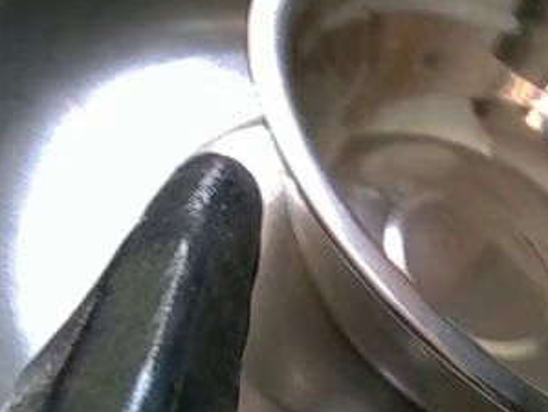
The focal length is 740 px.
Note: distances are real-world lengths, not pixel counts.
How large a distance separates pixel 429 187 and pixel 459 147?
1.5 cm

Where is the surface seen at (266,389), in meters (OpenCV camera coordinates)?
(-0.001, 0.035, 0.139)

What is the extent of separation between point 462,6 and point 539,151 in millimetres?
42

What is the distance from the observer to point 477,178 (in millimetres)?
182

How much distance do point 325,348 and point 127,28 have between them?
0.283 ft

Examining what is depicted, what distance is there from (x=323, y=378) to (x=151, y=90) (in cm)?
7.6

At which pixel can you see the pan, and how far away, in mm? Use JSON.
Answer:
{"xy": [28, 132], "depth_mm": 143}

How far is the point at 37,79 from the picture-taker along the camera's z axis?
0.487 ft

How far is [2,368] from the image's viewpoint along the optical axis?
0.110 m

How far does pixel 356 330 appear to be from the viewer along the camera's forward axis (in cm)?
14.1

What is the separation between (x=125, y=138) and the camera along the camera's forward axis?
159 millimetres

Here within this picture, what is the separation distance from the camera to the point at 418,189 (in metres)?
0.177

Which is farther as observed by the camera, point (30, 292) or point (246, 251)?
point (30, 292)

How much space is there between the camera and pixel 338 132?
6.66 inches

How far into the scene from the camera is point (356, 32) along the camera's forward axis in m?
0.165

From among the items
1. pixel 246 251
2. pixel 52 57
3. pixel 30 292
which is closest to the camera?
pixel 246 251

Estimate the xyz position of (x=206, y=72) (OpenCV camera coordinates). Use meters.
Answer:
(-0.016, -0.033, 0.178)

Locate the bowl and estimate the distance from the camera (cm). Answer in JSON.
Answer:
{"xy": [523, 204], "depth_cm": 18.1}

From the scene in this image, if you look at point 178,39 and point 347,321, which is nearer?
point 347,321
